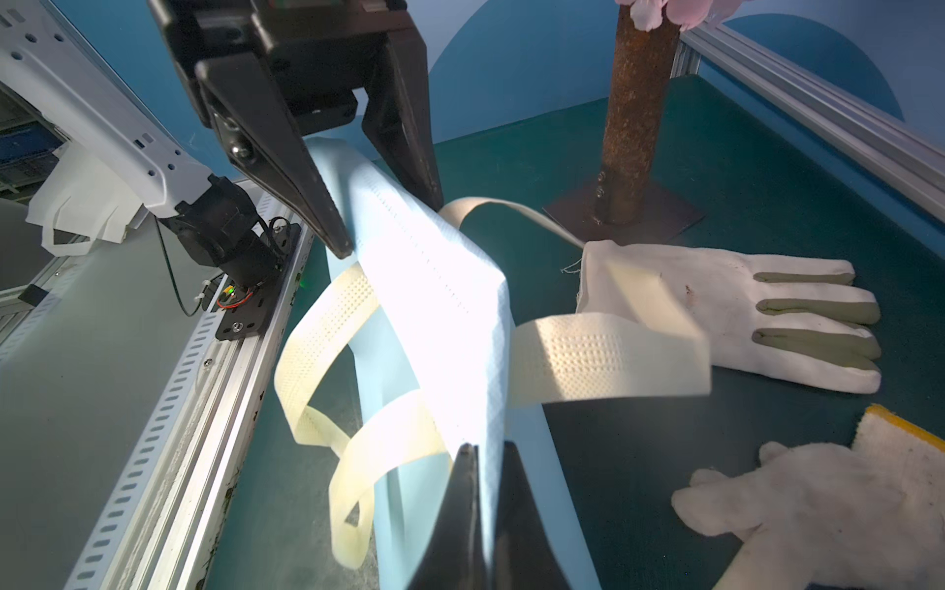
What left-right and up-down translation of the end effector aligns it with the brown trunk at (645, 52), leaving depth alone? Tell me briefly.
143 mm to the right and 121 mm up, then it's aligned.

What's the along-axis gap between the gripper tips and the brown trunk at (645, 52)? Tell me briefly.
Looks like 269 mm.

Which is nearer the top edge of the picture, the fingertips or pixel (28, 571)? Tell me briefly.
The fingertips are closer to the top edge than pixel (28, 571).

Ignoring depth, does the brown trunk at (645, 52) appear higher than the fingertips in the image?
Yes.

